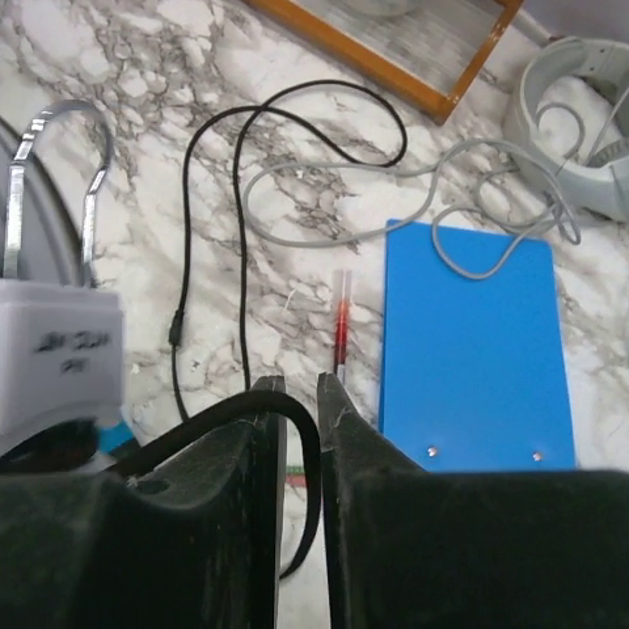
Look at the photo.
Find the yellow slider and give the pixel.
I can't find the yellow slider in this picture.
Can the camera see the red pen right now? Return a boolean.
True
